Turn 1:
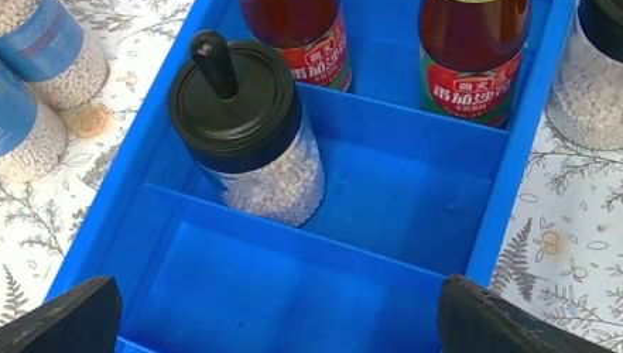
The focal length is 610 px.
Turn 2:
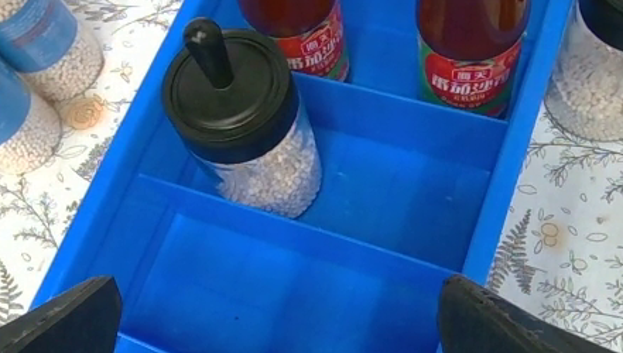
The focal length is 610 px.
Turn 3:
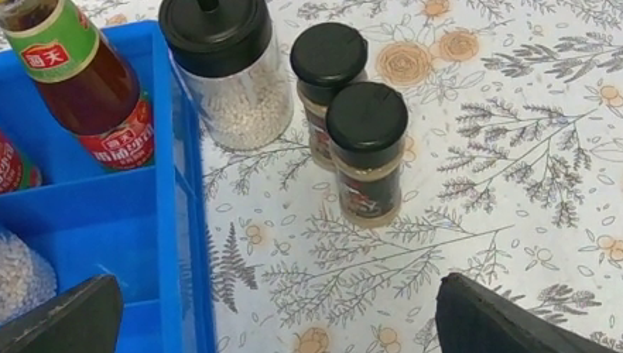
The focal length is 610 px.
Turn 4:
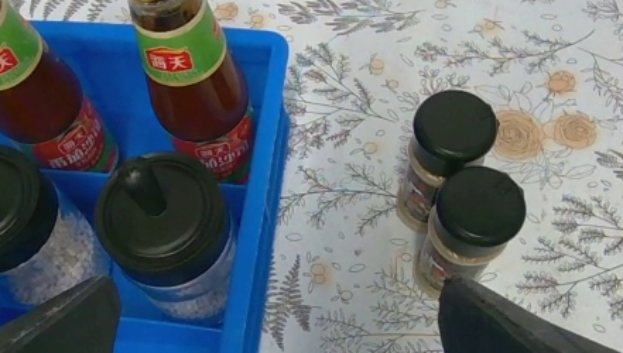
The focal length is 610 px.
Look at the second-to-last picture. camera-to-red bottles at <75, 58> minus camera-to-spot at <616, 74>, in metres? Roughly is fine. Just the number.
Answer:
-0.12
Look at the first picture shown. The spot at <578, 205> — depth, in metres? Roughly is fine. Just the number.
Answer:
0.36
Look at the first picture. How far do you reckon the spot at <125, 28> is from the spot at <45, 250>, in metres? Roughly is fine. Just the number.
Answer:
0.18
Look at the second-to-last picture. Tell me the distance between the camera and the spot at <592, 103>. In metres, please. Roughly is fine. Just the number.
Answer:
0.41
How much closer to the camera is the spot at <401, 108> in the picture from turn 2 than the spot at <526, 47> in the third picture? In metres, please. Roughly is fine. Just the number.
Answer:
0.11
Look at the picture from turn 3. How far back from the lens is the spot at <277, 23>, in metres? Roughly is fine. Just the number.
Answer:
0.48
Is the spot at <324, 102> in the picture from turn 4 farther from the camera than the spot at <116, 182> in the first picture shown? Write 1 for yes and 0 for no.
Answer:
1
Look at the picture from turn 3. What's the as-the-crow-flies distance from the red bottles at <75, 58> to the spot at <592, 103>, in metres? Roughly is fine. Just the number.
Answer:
0.32
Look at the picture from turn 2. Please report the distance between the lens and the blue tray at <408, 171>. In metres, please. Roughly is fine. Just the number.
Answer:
0.37
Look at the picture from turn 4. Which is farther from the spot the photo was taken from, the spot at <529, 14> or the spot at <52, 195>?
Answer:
spot at <529, 14>
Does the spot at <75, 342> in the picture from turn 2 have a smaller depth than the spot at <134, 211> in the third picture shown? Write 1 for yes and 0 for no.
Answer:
1
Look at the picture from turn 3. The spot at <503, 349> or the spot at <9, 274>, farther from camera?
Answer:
spot at <9, 274>
